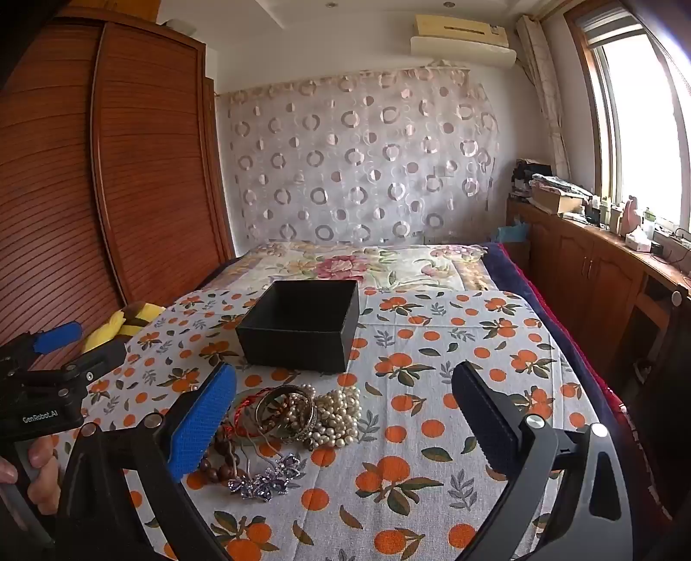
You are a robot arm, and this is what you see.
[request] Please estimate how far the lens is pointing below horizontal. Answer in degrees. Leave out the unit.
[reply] 24
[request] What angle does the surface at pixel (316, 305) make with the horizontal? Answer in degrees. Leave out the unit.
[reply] 78
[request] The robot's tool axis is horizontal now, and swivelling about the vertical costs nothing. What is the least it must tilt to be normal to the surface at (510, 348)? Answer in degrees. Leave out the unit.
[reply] 90
